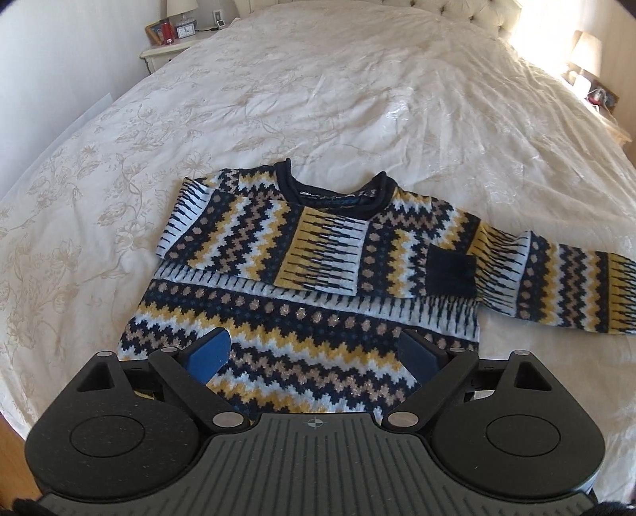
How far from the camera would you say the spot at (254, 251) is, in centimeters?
35.8 cm
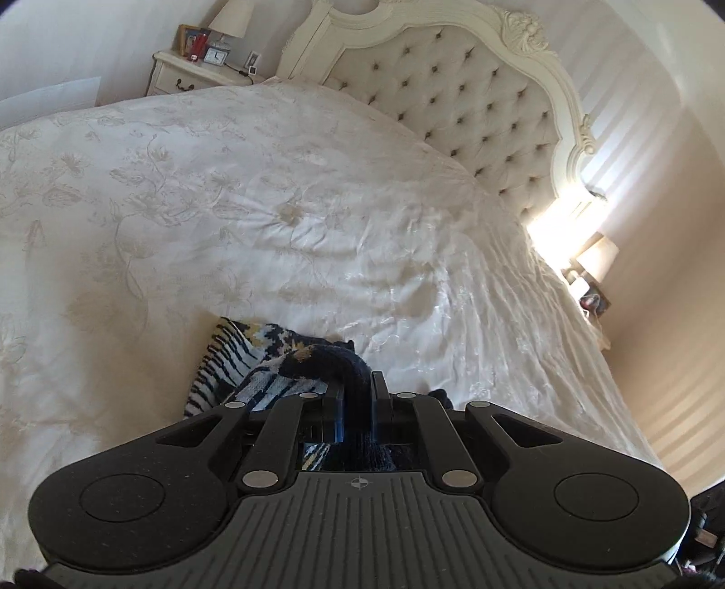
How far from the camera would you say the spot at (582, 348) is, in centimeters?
95.8 cm
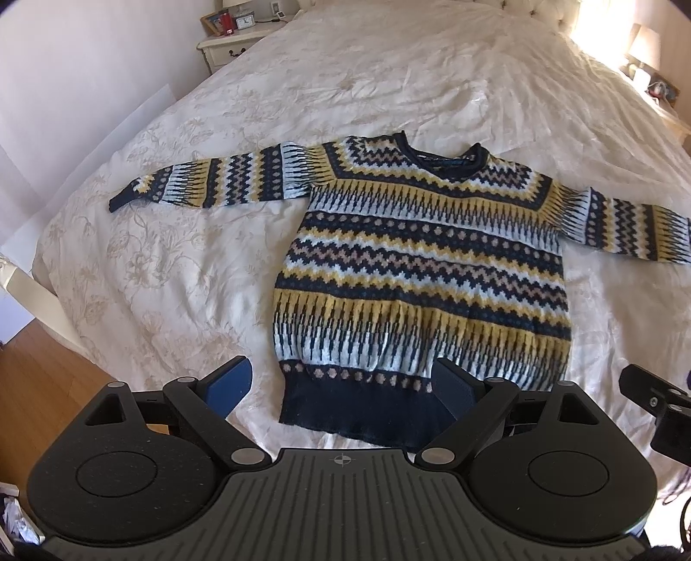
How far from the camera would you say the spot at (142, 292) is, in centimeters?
43.7 cm
